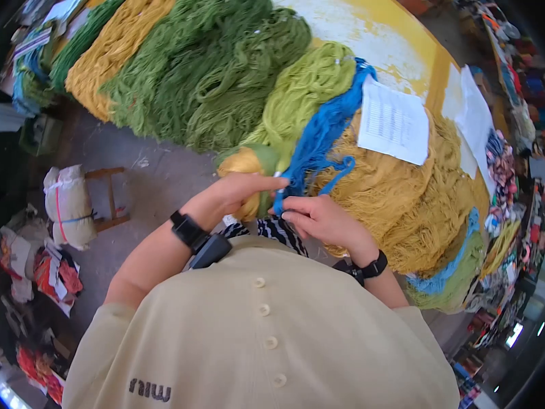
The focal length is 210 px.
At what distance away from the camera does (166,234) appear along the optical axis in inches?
10.87

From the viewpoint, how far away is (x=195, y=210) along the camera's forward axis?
0.30 metres

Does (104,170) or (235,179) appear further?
(104,170)

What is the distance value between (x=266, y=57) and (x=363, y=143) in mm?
328

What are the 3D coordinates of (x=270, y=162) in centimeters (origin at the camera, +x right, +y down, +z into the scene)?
(-0.3, -6.8, 33.9)

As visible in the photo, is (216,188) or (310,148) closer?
(216,188)

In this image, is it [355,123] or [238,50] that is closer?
[238,50]

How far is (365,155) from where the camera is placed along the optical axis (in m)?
0.53

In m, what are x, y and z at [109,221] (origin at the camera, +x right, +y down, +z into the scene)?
(-0.907, 0.091, 0.912)

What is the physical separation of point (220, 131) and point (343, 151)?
1.035ft

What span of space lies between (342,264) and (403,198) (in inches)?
13.90

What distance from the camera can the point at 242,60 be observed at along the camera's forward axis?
41.8cm

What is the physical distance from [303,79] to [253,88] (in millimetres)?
148

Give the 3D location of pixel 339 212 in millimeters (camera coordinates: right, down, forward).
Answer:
(100, 11, 303)

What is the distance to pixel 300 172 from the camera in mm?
533

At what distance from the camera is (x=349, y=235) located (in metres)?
0.30

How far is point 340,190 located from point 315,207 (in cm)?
23.8

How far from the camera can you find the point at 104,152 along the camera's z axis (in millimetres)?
993

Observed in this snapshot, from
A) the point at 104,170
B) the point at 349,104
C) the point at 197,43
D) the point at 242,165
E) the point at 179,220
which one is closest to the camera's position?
the point at 179,220

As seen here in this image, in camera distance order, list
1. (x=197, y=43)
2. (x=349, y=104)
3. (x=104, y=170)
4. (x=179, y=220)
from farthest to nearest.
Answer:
(x=104, y=170), (x=349, y=104), (x=197, y=43), (x=179, y=220)

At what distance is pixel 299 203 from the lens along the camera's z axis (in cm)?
33.2

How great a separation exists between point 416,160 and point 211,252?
20.90 inches

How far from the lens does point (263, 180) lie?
328 millimetres
